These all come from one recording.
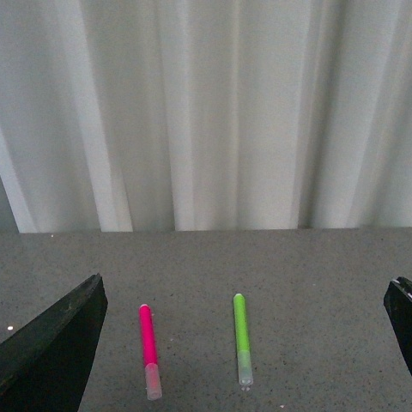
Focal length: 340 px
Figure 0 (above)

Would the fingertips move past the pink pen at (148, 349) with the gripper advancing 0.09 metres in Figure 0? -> nope
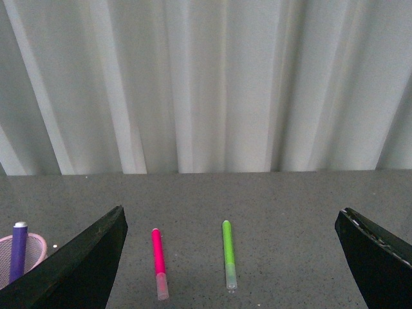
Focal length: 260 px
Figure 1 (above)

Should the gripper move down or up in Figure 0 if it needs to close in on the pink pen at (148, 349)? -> down
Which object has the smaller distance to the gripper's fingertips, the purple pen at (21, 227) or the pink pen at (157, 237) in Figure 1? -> purple pen
